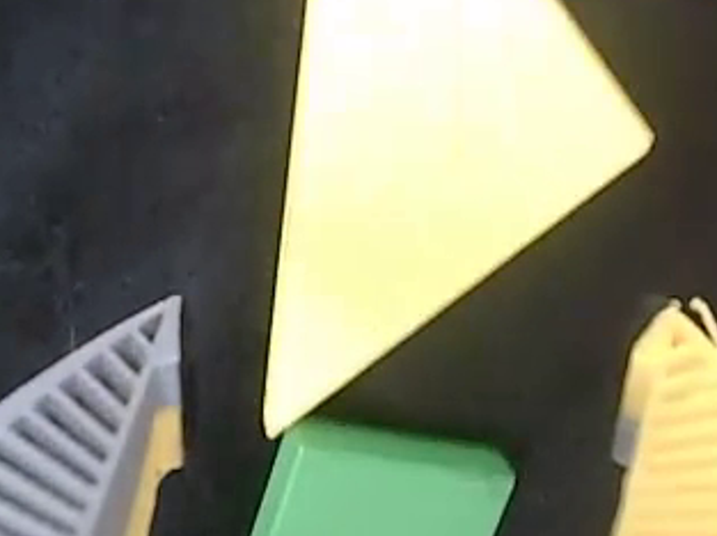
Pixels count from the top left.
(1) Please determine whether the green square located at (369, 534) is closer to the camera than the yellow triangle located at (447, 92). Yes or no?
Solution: no
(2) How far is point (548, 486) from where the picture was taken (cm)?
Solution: 16.9 cm
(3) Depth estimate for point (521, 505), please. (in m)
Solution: 0.170 m
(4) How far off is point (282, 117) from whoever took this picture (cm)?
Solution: 13.9 cm
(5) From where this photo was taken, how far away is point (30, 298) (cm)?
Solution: 14.5 cm
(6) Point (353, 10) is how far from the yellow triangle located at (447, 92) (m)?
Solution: 0.017 m
